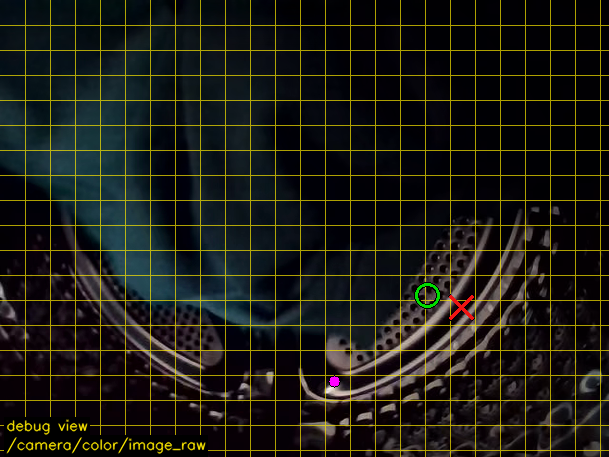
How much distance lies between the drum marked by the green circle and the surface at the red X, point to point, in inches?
0.3 inches
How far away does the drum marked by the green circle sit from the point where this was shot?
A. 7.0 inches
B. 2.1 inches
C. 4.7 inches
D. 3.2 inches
D
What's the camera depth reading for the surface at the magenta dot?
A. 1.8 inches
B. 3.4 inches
B
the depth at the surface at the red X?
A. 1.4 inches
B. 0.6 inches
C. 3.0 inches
C
